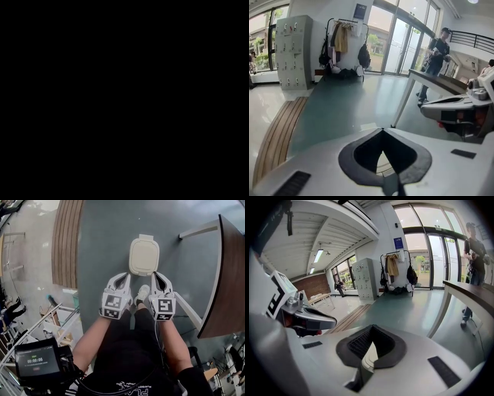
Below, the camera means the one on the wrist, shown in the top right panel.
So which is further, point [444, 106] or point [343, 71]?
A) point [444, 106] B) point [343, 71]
B)
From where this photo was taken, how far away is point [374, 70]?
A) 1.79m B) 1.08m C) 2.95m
C)
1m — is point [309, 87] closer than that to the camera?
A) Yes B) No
B)
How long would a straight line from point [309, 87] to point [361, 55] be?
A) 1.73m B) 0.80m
A)
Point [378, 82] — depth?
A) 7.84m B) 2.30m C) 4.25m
B)
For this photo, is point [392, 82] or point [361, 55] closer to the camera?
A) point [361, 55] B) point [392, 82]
A)
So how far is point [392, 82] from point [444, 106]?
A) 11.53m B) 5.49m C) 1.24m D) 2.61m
D)
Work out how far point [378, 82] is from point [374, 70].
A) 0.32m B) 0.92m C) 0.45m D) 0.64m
B)
